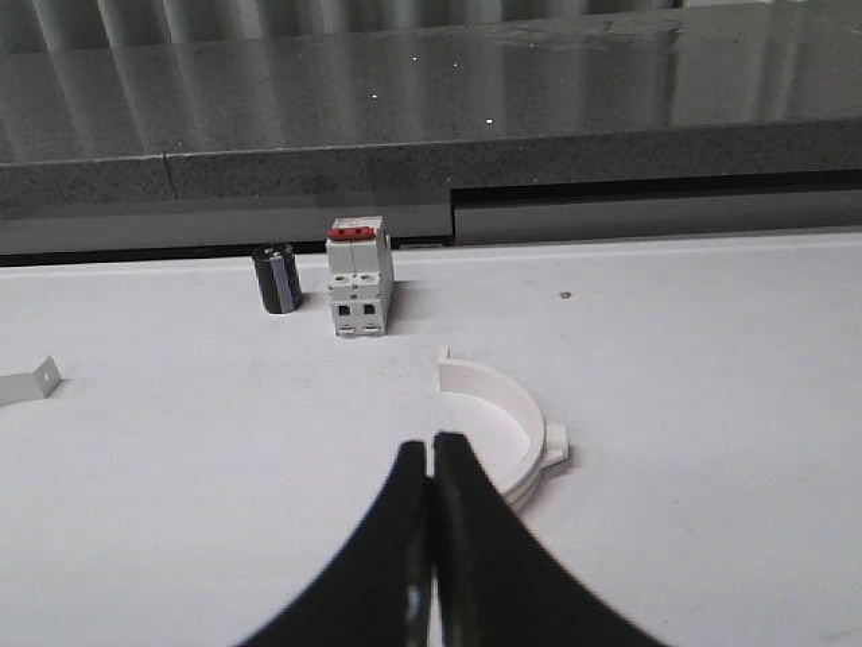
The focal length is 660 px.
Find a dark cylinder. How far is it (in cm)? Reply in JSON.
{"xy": [274, 259], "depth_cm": 48.2}
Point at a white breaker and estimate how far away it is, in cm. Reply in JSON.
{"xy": [360, 283], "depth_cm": 44.7}
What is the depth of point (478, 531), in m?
0.082
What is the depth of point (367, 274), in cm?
45.3
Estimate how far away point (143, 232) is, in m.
0.597
